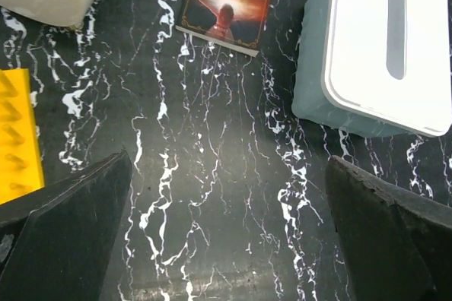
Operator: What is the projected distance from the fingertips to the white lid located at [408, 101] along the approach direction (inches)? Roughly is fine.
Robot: 9 in
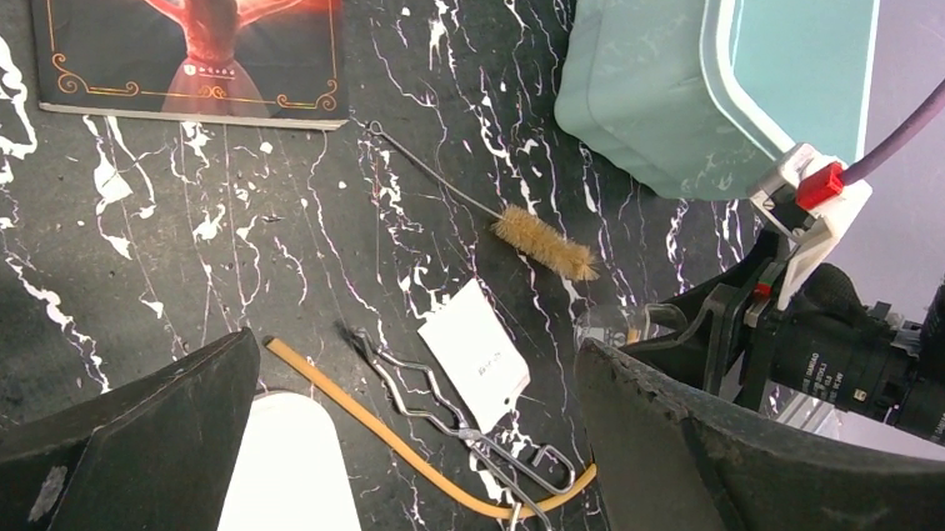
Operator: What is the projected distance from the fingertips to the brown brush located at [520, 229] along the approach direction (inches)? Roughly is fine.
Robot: 7 in
